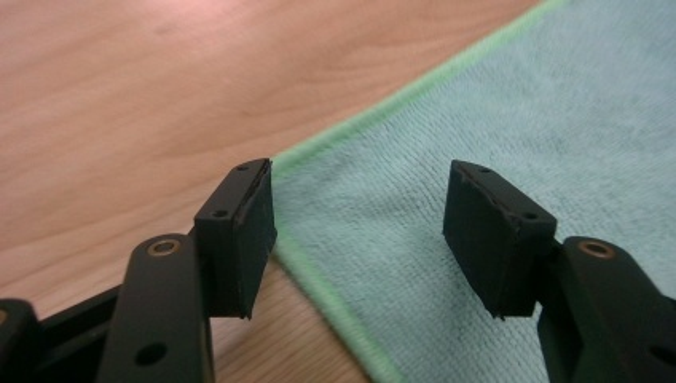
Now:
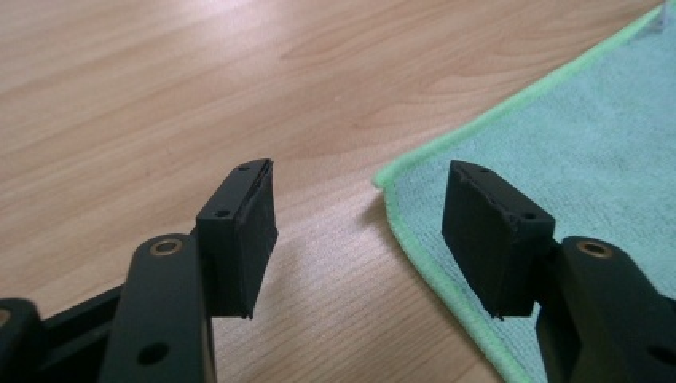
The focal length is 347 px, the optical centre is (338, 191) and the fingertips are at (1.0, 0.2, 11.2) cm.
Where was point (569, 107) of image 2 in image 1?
[502, 80]
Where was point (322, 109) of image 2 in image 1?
[205, 94]
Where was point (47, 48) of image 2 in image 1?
out of view
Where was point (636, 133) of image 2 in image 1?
[577, 108]
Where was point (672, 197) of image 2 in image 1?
[615, 183]
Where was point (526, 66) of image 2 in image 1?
[456, 32]
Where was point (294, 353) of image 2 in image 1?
out of view
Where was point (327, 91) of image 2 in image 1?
[211, 72]
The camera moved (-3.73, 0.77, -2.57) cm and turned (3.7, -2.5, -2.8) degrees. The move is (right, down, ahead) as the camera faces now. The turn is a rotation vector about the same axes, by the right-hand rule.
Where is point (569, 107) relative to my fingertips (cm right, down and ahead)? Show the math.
Match in image 1: (502, 80)
Lens distortion: small
Without the rotation = (502, 80) rotated by (-3.7, 2.5, 2.8) degrees = (523, 111)
Parallax in x = 523 - 569 = -46 px
Pixels from centre = 523 - 338 = 185 px
Depth = (focal length · move right - pixels from centre · move ahead) / parallax = (347 · (-3.73) - 185 · (-2.57)) / (-46) = (-1294.31 - (-475.45)) / (-46) = -818.86 / (-46) = 17.8 cm
Right of the camera = (x - centre x) · depth / focal length = (569 - 338) · 17.8 / 347 = 11.8 cm
Down from the camera = (y - centre y) · depth / focal length = (107 - 191) · 17.8 / 347 = -4.3 cm
From the fingertips = (right, down, depth) - fingertips = (11.8, -4.3, 17.8) - (1.0, 0.2, 11.2) = (10.8, -4.5, 6.6) cm
Between the fingers? no
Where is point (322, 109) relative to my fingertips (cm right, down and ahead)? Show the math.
Match in image 1: (205, 94)
Lens distortion: small
Without the rotation = (205, 94) rotated by (-3.7, 2.5, 2.8) degrees = (228, 113)
Parallax in x = 228 - 322 = -94 px
Pixels from centre = 228 - 338 = -110 px
Depth = (focal length · move right - pixels from centre · move ahead) / parallax = (347 · (-3.73) - (-110) · (-2.57)) / (-94) = (-1294.31 - 282.7) / (-94) = -1577.01 / (-94) = 16.8 cm
Right of the camera = (x - centre x) · depth / focal length = (322 - 338) · 16.8 / 347 = -0.8 cm
Down from the camera = (y - centre y) · depth / focal length = (109 - 191) · 16.8 / 347 = -4.0 cm
From the fingertips = (right, down, depth) - fingertips = (-0.8, -4.0, 16.8) - (1.0, 0.2, 11.2) = (-1.8, -4.2, 5.6) cm
Between the fingers? no
